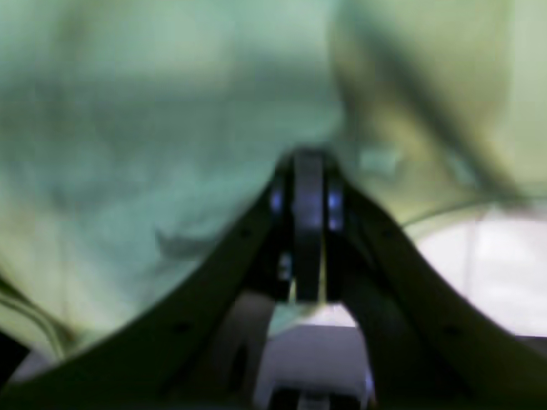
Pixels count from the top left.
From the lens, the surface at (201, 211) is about 141 mm away.
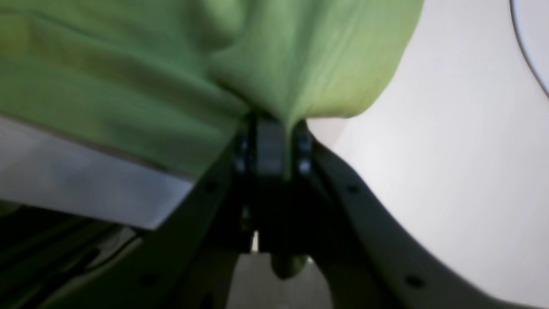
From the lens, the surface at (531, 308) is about 239 mm away.
